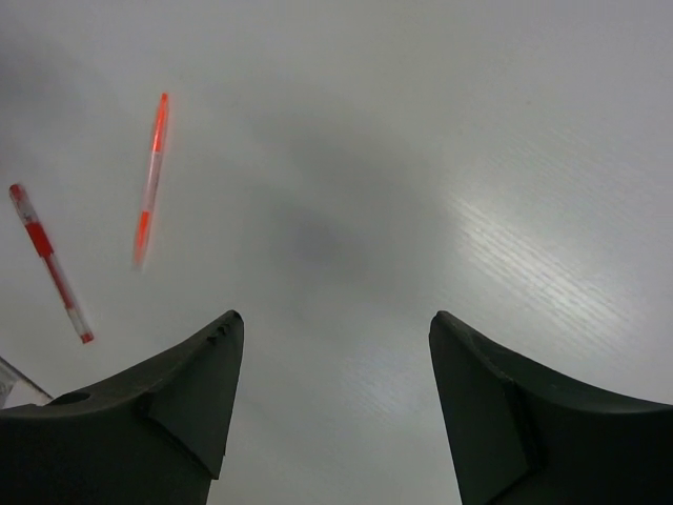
Camera distance of the spot at (x=177, y=334)? A rough figure will do. Don't use digits.
Thirty-four centimetres.
Which is more close to camera, the spot at (x=290, y=24) or the spot at (x=162, y=306)?
The spot at (x=290, y=24).
Give an estimate of the distance between the spot at (x=290, y=24) and the spot at (x=161, y=396). A rough figure will do. Don't use digits.
Twenty-nine centimetres.
How far off is the spot at (x=300, y=107) from whoever took this picture? A rough figure will do. Don't use digits.
Thirty centimetres.
Need depth of the spot at (x=212, y=381) from the camera. A rough figure will do. Don't use digits.
Eleven centimetres.
